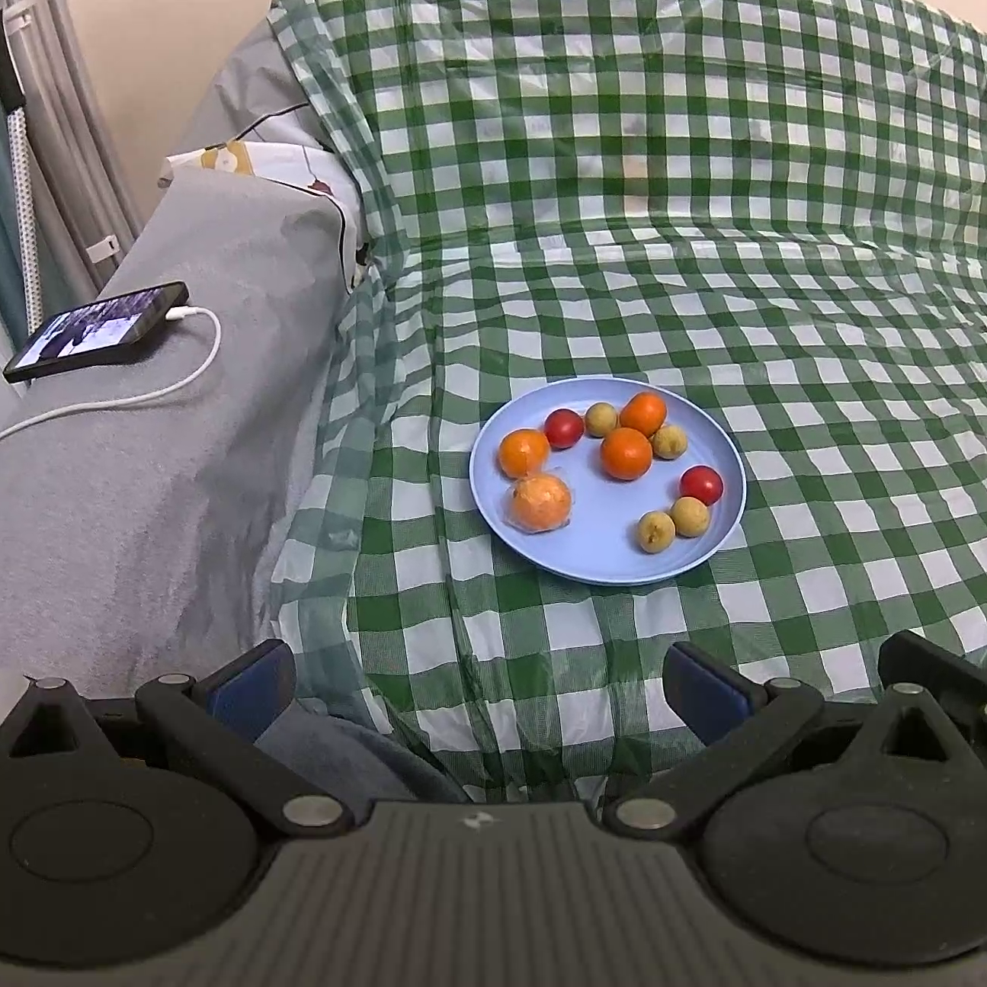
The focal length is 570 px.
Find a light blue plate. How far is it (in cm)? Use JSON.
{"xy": [597, 548], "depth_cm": 37.0}
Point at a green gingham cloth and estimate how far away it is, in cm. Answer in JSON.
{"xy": [822, 222], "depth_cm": 63.2}
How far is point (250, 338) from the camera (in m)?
0.374
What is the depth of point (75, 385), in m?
0.288
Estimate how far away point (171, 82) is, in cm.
64.0
